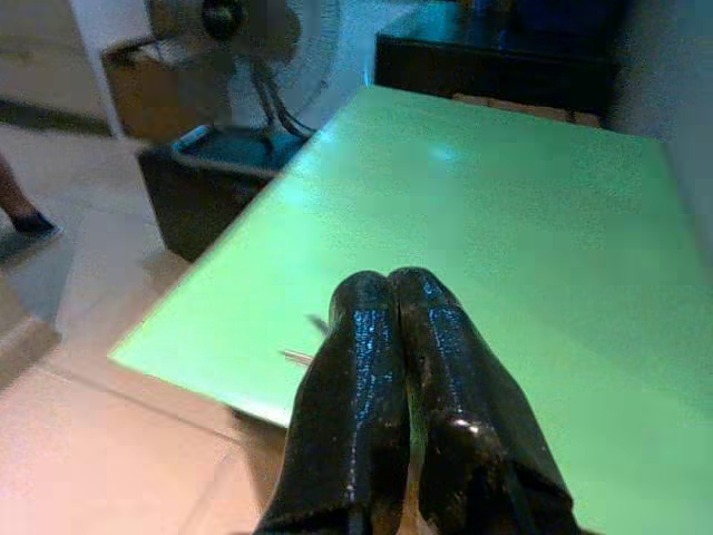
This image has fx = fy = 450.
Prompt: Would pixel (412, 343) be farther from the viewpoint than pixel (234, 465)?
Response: no

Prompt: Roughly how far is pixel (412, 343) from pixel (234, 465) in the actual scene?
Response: 846 mm

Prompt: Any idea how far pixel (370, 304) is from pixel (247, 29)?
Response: 923 mm

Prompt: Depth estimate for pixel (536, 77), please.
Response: 957 mm

